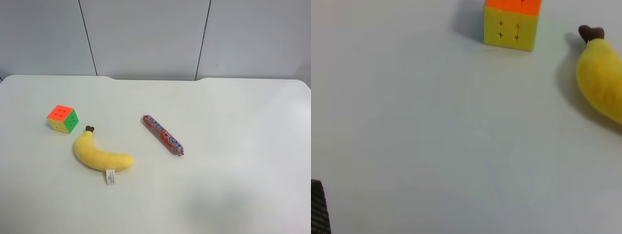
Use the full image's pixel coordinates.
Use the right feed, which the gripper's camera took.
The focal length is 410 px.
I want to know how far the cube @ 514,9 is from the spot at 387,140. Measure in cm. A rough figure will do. 17
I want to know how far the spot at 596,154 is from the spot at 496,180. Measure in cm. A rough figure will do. 10
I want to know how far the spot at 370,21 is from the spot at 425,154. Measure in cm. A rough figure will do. 18
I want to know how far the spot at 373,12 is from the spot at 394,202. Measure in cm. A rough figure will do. 23
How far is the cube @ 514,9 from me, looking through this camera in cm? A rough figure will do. 40
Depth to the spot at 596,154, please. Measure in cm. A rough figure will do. 39
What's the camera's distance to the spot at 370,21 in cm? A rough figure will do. 47
